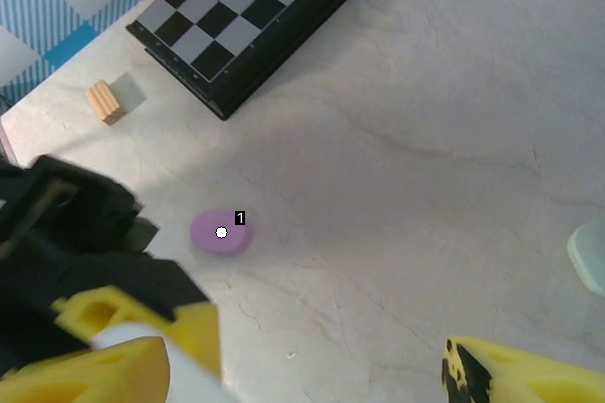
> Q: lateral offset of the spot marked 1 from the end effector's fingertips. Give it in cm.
Left by 7.7 centimetres.
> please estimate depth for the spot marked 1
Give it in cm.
~38.1 centimetres.
